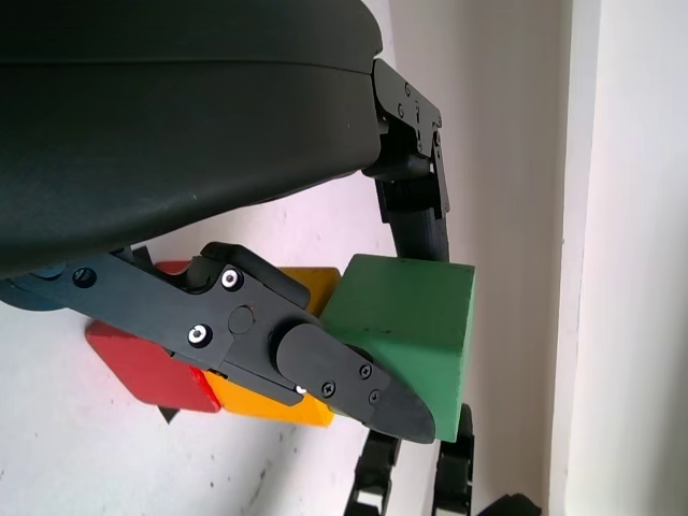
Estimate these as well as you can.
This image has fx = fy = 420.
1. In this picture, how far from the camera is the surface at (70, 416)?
17.3 centimetres
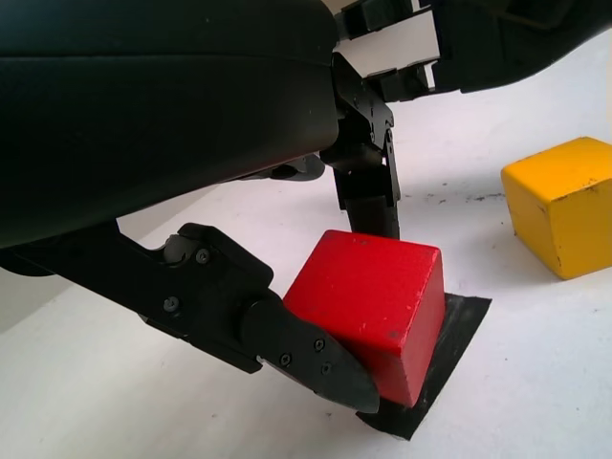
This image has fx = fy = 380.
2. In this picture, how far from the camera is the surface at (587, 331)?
17.2 centimetres
